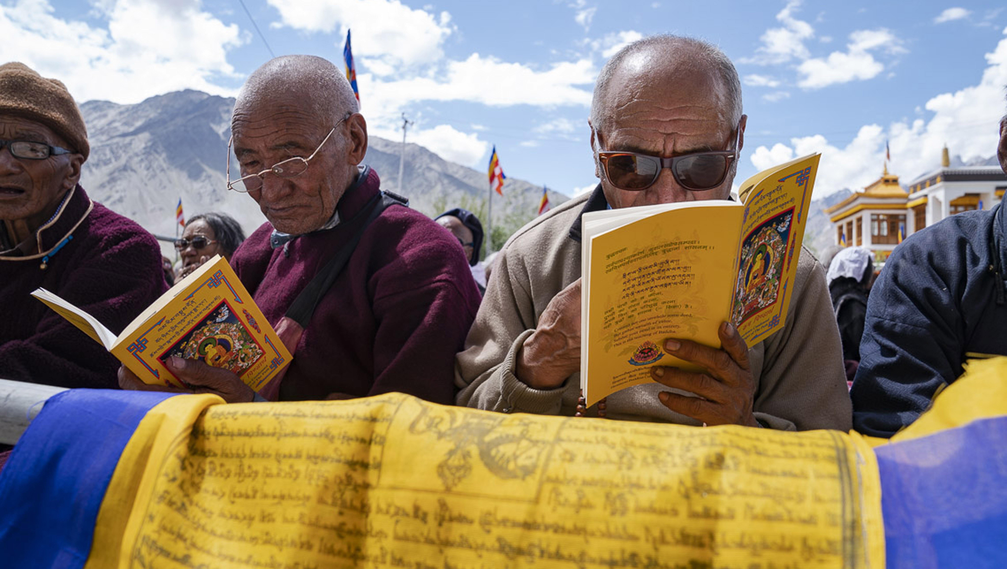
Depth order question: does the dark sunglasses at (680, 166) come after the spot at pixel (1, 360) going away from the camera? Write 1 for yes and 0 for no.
0
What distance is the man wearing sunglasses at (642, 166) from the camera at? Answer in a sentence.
The depth is 870mm.
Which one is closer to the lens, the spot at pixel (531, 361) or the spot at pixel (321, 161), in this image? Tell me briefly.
The spot at pixel (531, 361), by the look of it.
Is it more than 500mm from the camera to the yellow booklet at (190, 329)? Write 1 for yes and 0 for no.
1
